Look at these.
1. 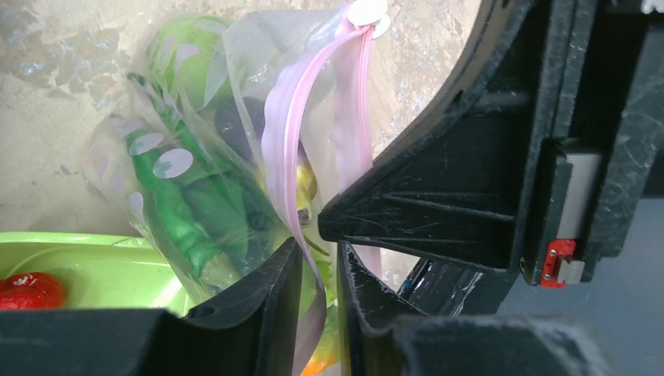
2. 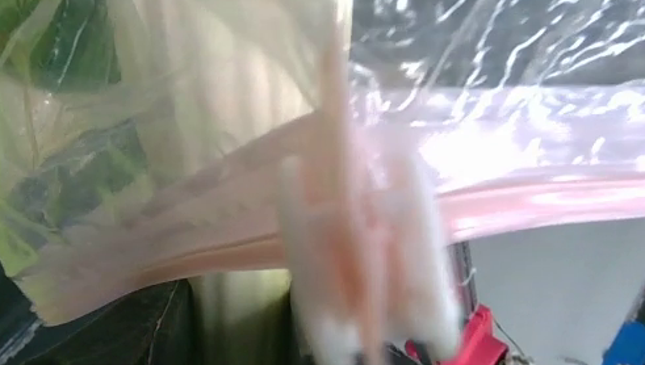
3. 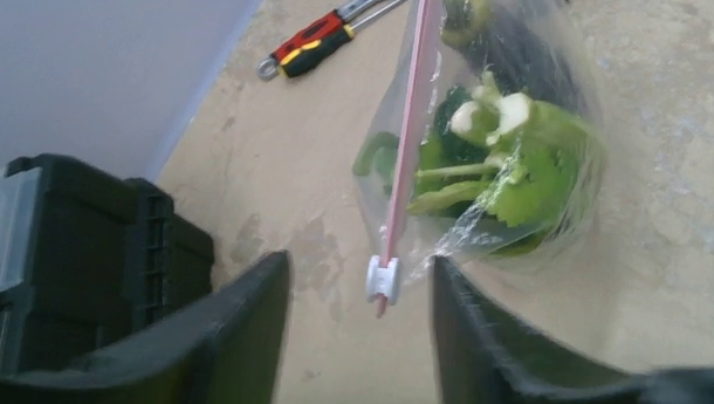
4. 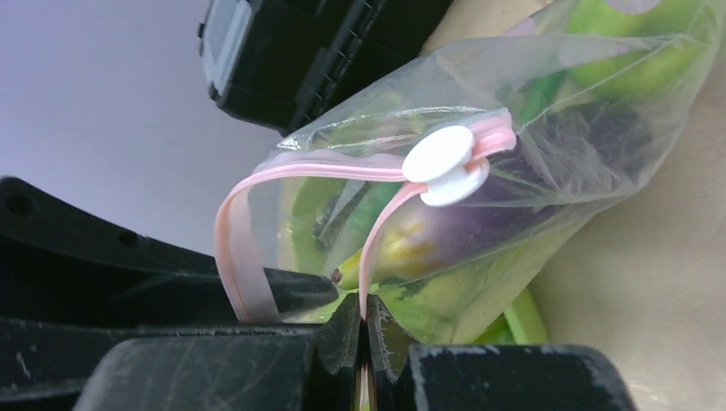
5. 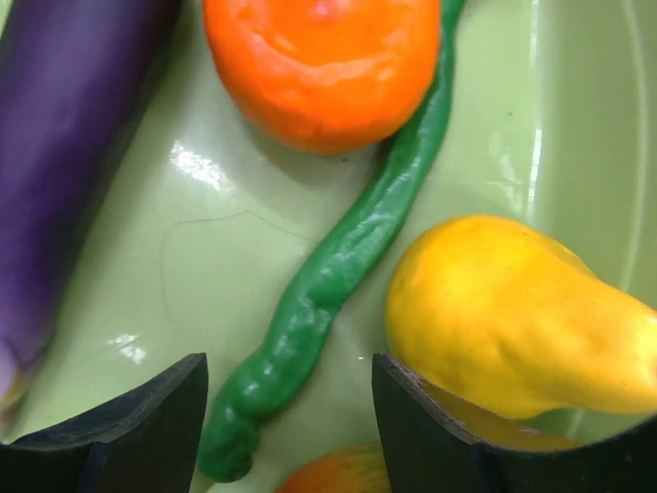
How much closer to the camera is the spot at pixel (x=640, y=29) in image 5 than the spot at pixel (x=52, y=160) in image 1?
16.7 centimetres
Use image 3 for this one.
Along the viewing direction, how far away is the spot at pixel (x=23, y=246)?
39.1 centimetres
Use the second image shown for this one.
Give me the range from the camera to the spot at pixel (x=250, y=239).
9.3 centimetres
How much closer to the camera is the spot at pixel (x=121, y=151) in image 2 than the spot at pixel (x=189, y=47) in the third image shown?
60.1 centimetres
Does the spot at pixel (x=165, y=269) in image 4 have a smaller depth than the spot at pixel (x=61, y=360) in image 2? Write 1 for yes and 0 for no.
0
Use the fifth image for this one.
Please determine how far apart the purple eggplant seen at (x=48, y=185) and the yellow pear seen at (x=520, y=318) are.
14.8 centimetres
